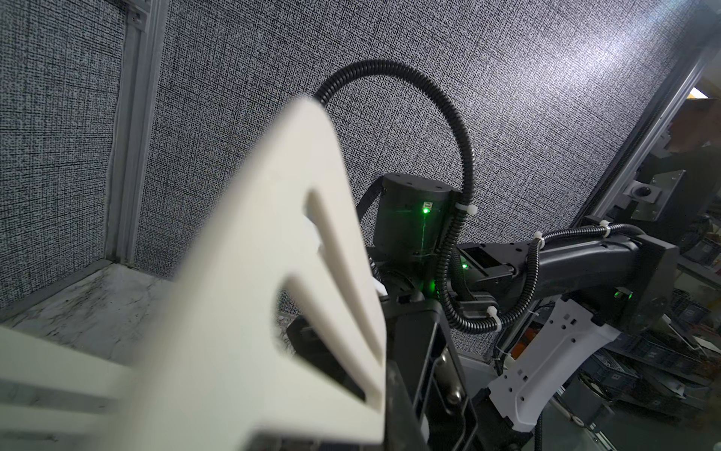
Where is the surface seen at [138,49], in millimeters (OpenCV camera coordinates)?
(-412, -300, 443)

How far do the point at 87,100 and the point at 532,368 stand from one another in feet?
2.651

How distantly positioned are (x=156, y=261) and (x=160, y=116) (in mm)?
307

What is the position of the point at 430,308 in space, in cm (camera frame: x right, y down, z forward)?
(3.2, 3.9, 13.6)

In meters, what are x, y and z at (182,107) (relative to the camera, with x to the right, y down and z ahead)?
(-0.373, -0.228, 0.494)

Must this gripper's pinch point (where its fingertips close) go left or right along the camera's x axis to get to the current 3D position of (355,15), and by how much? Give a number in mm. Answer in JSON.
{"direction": "left", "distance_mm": 29}

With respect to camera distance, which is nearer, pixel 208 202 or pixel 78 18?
pixel 78 18

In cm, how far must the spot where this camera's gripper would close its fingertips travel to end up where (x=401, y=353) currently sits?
2.8

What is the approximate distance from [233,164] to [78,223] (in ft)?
0.931

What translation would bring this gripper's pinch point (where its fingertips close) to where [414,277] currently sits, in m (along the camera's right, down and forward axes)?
(0.032, -0.019, 0.091)

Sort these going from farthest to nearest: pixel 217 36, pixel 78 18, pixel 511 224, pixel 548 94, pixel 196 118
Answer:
pixel 511 224
pixel 548 94
pixel 196 118
pixel 217 36
pixel 78 18

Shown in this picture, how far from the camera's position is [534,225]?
0.642 metres

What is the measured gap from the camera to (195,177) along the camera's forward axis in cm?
53.7

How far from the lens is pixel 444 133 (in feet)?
1.788

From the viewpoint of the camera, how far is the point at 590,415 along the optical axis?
2.036 feet

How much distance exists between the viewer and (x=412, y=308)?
0.139m

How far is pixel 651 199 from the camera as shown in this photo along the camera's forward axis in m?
0.583

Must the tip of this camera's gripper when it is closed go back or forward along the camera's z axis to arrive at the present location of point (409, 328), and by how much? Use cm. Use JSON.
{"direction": "forward", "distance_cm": 3.3}

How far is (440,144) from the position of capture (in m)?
0.552

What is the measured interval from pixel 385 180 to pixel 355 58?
16.15 inches

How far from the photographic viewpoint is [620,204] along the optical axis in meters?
0.617

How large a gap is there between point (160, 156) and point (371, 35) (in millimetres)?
486

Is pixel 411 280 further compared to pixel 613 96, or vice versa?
pixel 613 96

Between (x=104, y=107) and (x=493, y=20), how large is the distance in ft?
2.395

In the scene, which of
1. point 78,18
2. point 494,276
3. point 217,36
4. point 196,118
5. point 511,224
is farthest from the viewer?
point 511,224

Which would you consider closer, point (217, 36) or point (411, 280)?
point (411, 280)

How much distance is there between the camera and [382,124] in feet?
1.737
